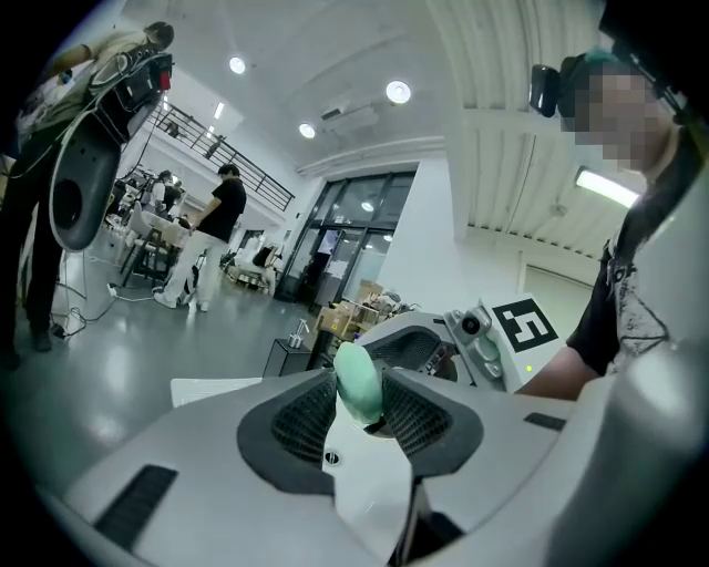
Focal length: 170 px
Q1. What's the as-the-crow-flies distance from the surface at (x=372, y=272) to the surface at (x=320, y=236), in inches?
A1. 84.6in

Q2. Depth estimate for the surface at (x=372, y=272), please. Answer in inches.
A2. 140.6in

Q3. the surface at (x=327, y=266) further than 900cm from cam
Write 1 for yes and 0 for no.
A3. 0

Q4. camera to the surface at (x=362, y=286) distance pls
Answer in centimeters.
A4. 269.0cm

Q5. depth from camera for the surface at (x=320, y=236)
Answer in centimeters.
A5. 469.7cm

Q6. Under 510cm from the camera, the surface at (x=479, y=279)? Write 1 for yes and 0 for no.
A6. 1

